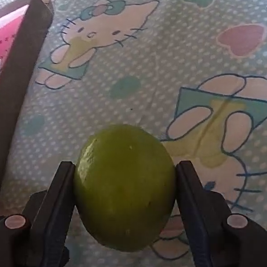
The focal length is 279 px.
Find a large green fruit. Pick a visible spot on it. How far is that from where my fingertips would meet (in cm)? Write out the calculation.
Where the fingertips would meet: pixel (129, 173), depth ≈ 12.9 cm
Large green fruit: pixel (124, 185), depth ≈ 9.8 cm
Ahead = object depth - fingertip depth = 9.8 - 12.9 = -3.1 cm
Right of the fingertips ≈ -0.2 cm
Down from the fingertips ≈ -0.4 cm
Straight-line distance = √(ahead² + right² + down²) = √((-3.1)² + (-0.2)² + (-0.4)²) = 3.1 cm
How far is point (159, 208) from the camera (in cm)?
9.9
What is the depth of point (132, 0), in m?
0.262
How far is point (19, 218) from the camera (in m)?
0.077
